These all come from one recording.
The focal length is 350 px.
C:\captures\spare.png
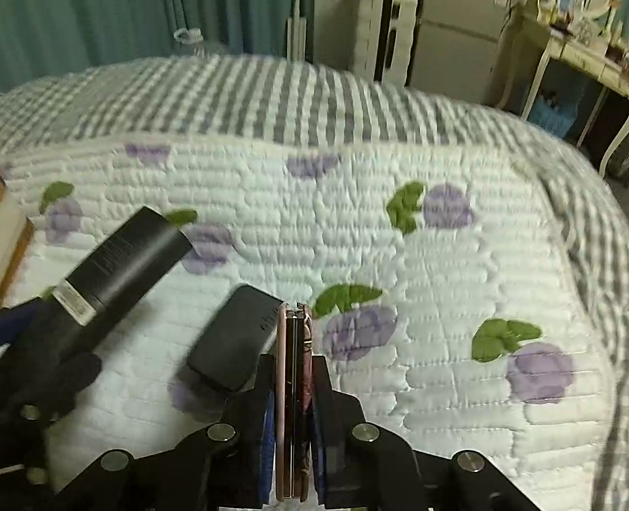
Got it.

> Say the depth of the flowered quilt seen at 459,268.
22.0 cm
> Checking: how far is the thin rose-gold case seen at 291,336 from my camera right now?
11.0 cm
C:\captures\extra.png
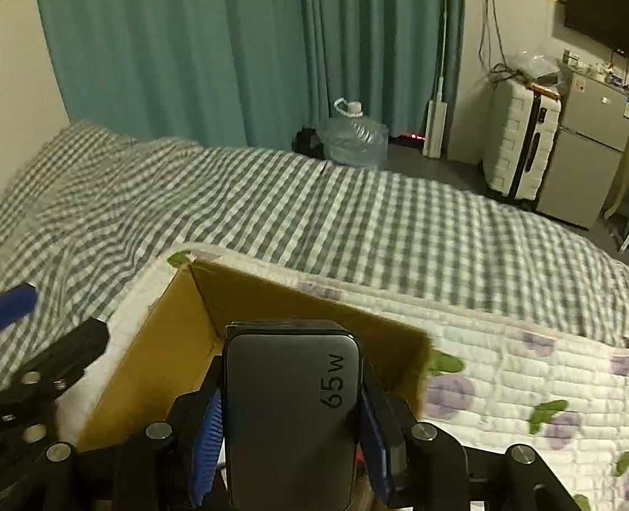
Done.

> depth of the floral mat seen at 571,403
24.5 cm
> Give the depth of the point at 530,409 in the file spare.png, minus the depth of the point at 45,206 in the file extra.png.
-29.6 cm
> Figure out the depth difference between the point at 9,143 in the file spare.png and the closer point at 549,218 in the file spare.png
6.6 cm
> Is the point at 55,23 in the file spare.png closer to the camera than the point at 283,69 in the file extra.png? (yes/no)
yes
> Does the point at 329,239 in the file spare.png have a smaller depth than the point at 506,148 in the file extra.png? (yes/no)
yes
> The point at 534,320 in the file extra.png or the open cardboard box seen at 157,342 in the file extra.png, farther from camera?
the point at 534,320 in the file extra.png
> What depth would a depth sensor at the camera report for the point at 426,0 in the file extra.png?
143.8 cm
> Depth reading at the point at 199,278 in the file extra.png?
25.5 cm
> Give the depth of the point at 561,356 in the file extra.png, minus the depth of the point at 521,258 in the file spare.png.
4.5 cm
